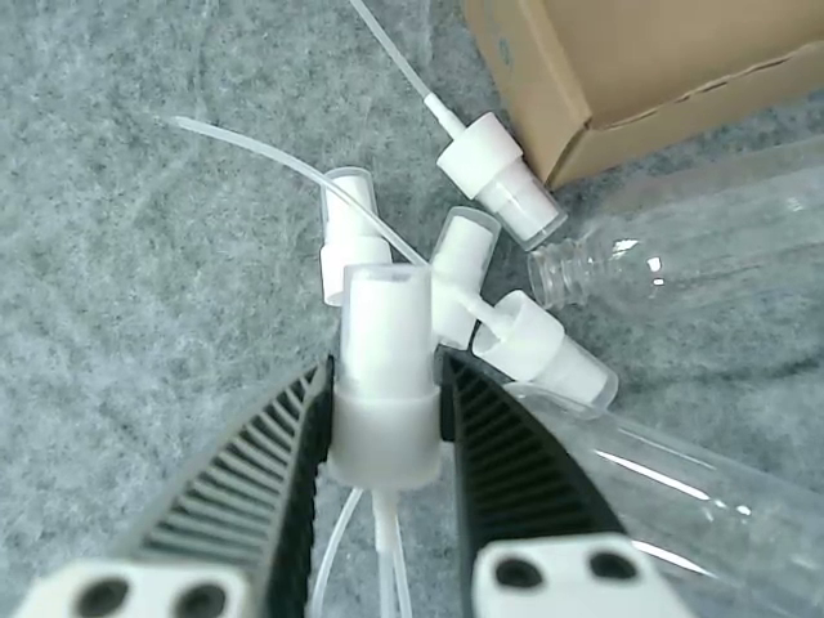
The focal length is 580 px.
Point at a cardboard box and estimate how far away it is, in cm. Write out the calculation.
Pixel: (618, 66)
Edge pixels: (500, 93), (806, 93)
Size in pixels = 806 - 500 = 306 px
Real size ≈ 9.3 cm
Depth = focal length × real size / size in pixels = 580 × 9.3 / 306 = 17.6 cm
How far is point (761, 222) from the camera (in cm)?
17.4
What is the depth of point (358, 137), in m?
0.185
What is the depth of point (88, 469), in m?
0.183
